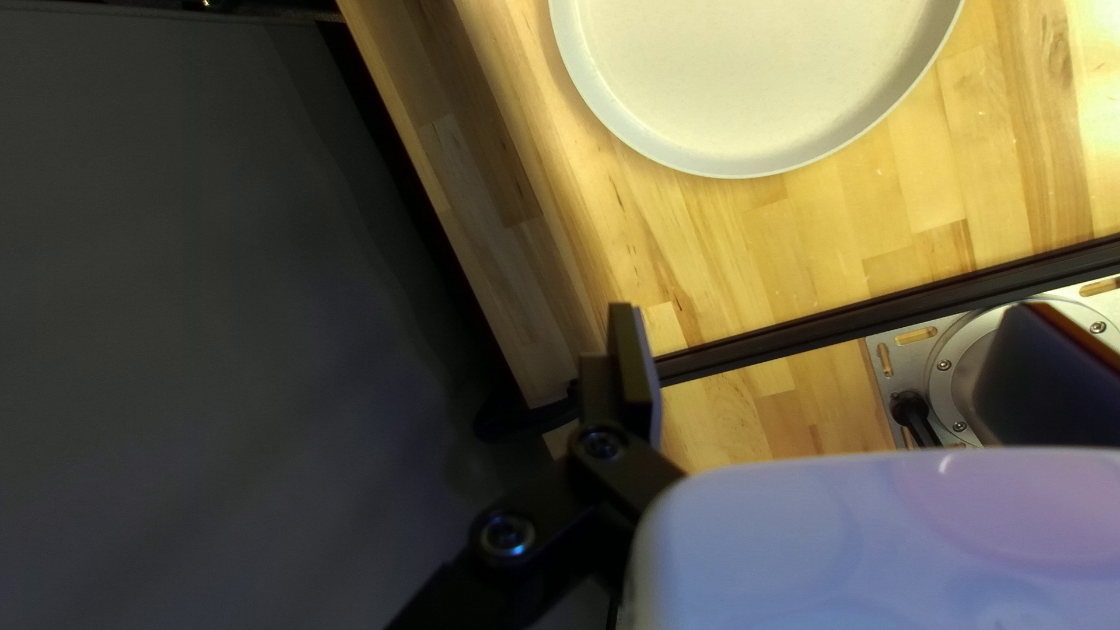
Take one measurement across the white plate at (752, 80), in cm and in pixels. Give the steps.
Real span ≈ 21.4 cm
Edges: (577, 89), (912, 89)
Apparent span = 912 − 577 = 335 px
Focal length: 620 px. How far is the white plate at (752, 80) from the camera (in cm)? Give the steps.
Distance = focal length × real span / apparent span = 620 × 21.4 / 335 = 39.6 cm
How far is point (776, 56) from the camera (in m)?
0.410
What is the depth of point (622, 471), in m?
0.098
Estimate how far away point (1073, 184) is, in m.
0.408
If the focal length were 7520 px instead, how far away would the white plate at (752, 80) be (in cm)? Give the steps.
Distance = focal length × real span / apparent span = 7520 × 21.4 / 335 = 480.4 cm
